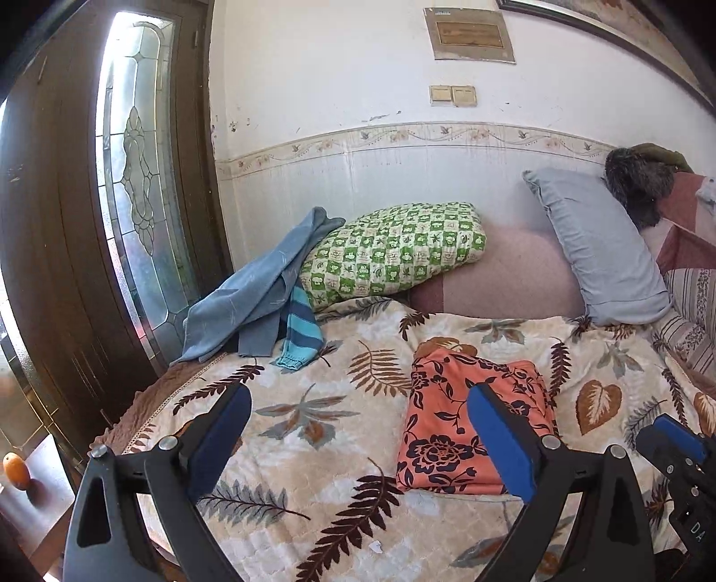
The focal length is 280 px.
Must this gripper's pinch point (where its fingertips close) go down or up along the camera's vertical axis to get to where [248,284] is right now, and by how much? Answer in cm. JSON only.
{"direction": "up", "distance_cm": 9.1}

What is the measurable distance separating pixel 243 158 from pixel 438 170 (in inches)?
34.24

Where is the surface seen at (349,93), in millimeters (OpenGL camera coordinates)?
(-30, 840, -834)

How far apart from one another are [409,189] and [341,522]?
1.009 meters

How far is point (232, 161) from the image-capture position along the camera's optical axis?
1083mm

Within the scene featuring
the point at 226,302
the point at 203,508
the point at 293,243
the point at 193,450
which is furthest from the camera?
the point at 293,243

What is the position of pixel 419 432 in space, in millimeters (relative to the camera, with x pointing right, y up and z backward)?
(83, -165, -331)

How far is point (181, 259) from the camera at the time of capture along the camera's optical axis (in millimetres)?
946

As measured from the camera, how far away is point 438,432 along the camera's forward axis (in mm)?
335

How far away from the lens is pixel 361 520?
10.19 inches

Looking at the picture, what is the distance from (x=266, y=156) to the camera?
40.81 inches

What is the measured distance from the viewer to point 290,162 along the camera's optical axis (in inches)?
40.31

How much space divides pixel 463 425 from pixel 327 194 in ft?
3.236

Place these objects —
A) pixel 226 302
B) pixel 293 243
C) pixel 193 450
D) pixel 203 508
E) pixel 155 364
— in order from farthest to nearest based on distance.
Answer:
1. pixel 155 364
2. pixel 293 243
3. pixel 226 302
4. pixel 203 508
5. pixel 193 450

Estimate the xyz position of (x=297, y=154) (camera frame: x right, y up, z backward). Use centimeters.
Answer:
(-24.9, 64.2, -100.1)

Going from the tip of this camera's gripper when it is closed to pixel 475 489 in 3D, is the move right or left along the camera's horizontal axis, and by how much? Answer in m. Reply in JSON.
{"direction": "right", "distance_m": 0.146}

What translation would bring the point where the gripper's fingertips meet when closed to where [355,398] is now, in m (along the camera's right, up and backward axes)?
(-0.003, -0.126, -0.342)

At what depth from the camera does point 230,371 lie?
0.557 metres

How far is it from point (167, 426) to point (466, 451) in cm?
50.4

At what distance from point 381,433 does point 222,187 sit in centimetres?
122.0

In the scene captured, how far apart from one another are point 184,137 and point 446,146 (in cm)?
106.2

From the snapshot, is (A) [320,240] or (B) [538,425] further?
(A) [320,240]

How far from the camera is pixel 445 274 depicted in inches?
28.65

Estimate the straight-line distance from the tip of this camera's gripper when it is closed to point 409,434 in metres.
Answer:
0.256

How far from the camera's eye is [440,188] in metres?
0.913

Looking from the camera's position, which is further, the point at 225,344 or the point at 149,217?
the point at 149,217

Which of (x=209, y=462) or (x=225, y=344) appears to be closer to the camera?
(x=209, y=462)
